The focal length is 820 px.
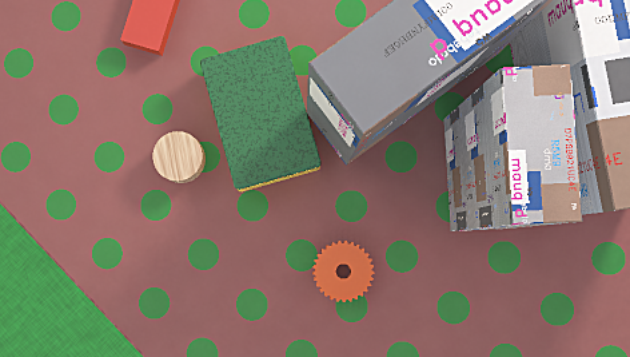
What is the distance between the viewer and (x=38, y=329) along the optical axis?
1.507m

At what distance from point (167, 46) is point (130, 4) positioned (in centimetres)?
5.0

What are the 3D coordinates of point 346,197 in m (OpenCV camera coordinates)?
(0.026, 0.016, 0.693)

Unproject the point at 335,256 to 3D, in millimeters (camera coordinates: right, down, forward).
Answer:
(16, 63, 675)

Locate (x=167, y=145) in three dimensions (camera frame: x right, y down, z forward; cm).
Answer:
(-12.1, -2.7, 67.0)

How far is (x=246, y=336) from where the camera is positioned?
68.2 centimetres

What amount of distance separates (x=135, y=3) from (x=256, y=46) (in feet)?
0.370

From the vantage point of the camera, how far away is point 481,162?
56.6 cm

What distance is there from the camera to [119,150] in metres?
0.693

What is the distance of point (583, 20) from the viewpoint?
21.60 inches

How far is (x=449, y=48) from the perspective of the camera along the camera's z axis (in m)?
0.509

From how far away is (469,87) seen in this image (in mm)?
702

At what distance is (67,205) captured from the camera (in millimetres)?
688

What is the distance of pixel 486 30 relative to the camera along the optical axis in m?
0.510
